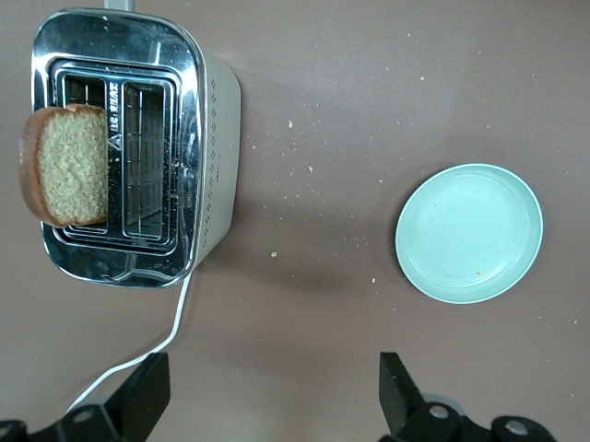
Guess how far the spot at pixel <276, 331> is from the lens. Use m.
0.551 m.

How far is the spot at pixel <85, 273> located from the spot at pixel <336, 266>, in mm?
Estimated: 319 mm.

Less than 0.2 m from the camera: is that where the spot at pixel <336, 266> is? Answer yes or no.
No.

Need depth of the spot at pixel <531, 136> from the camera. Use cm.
It's about 47.2 cm away.

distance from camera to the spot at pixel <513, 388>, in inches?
22.1 in or so.

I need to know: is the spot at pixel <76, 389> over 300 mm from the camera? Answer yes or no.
Yes.

